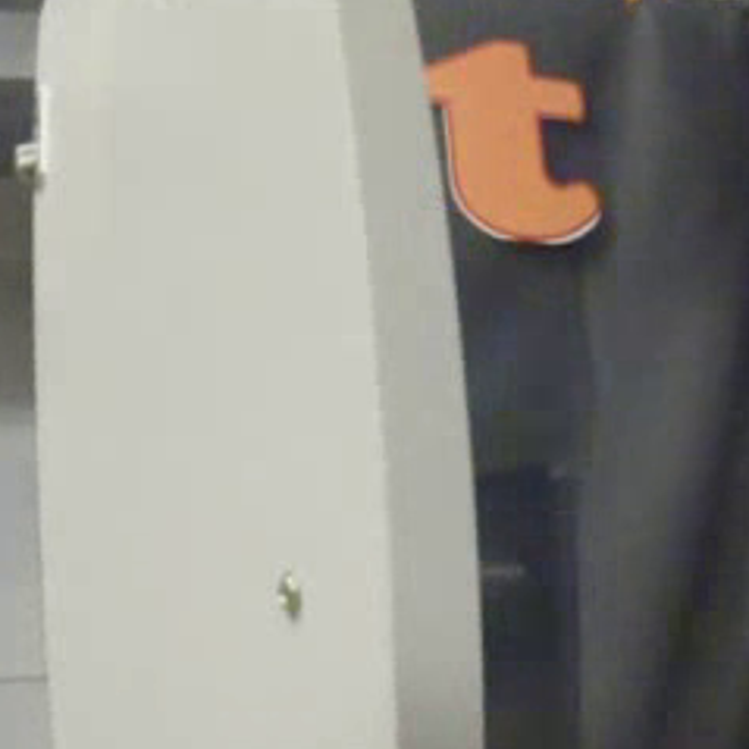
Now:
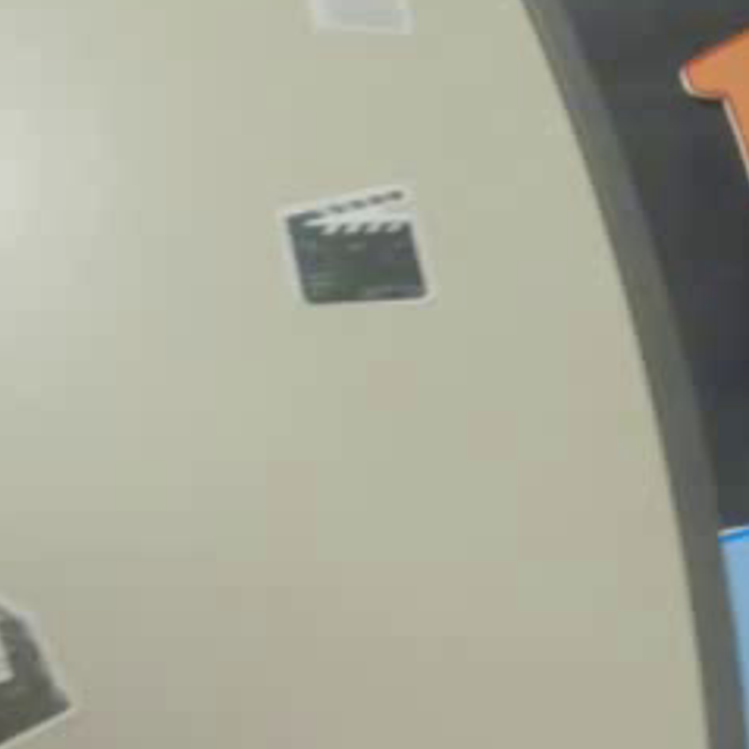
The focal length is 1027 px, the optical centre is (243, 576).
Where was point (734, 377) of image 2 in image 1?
hidden
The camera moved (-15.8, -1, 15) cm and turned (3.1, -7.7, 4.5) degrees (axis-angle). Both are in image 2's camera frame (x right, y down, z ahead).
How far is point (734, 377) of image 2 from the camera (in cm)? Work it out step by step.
Same point in image 1: hidden, so can't triangulate
Estimated depth ≈ 79.4 cm
